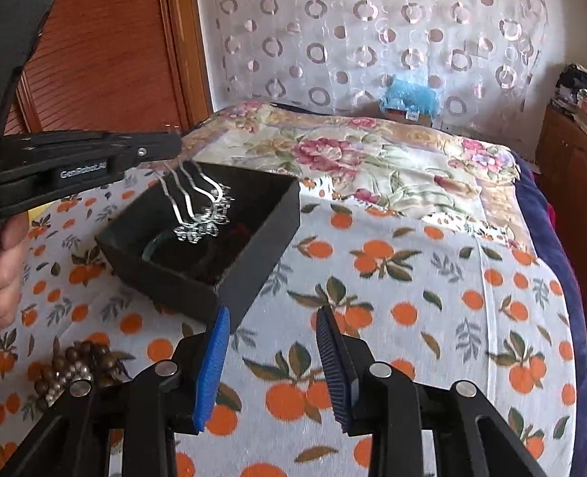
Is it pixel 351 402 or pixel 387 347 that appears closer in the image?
pixel 351 402

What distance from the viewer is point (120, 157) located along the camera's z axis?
4.41 inches

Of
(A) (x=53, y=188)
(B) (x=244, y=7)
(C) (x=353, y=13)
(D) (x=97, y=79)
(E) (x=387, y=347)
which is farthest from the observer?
(B) (x=244, y=7)

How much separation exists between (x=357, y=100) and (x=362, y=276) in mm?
1890

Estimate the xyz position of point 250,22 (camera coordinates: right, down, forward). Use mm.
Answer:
(-275, -1524, 1635)

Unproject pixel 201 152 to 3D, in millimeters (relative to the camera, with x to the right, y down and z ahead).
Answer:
(-325, -309, 981)

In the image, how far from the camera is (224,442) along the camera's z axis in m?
0.141

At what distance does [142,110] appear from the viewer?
98.5cm

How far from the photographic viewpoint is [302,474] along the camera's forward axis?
126mm

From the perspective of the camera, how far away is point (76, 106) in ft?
2.280

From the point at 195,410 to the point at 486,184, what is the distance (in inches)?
43.34

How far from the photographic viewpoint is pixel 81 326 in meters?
0.197

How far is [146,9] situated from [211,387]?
132.6 centimetres

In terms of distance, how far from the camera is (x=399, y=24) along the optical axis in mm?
1368

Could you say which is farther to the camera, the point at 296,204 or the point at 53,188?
the point at 296,204

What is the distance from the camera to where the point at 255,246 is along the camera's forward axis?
194 millimetres

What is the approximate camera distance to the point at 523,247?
622 millimetres

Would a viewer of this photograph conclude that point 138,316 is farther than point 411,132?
No

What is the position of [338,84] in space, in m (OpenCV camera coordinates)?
(0.318, -1.041, 1.775)

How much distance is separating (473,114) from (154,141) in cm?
198.9

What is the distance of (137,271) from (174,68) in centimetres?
123.7

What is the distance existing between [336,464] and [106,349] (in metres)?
0.173

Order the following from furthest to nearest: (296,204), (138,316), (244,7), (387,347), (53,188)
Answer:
(244,7), (296,204), (138,316), (387,347), (53,188)
